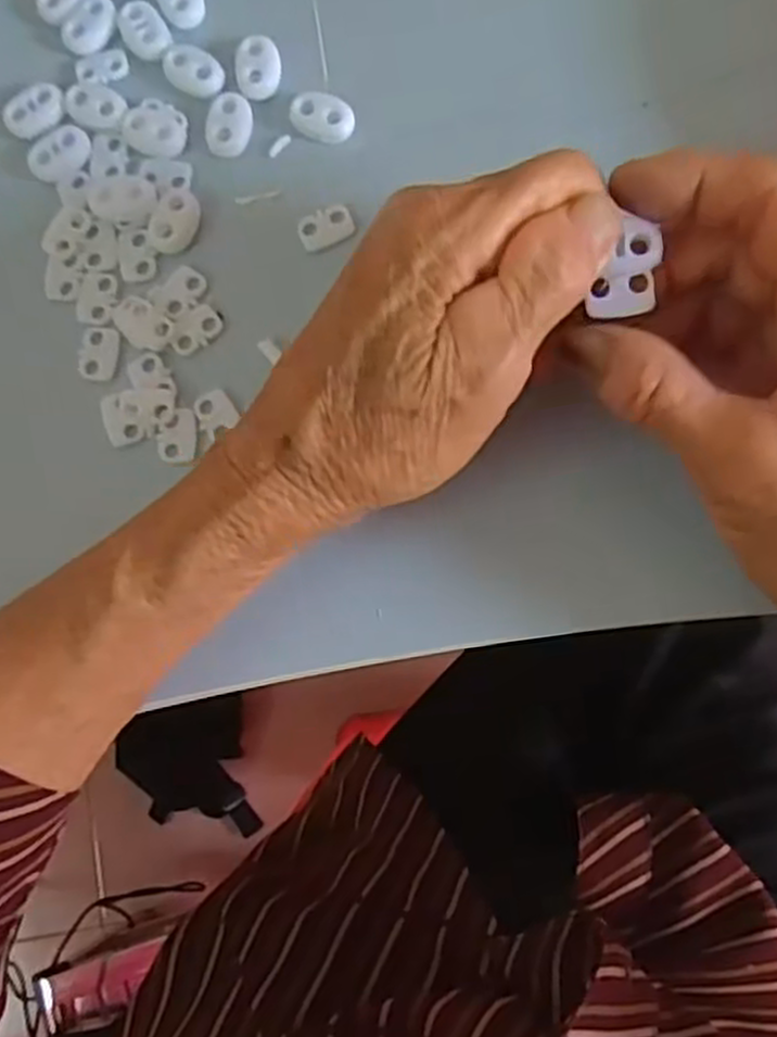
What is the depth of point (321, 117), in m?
0.283
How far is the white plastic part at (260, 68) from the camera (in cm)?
28.9
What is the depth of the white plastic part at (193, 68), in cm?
28.8
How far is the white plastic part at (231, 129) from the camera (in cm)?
28.7
